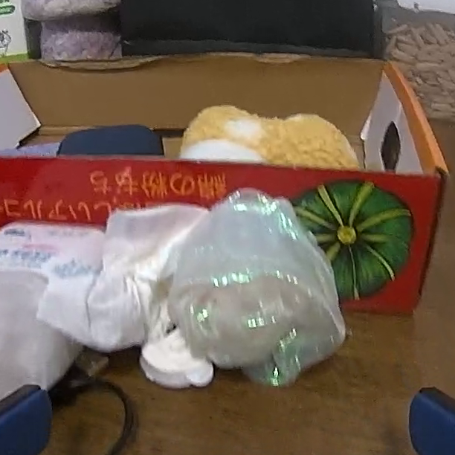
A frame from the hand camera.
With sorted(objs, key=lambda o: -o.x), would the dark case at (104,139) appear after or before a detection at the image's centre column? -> after
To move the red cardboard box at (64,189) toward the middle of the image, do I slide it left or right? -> right
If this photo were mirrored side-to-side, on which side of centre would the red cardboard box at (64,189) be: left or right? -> right
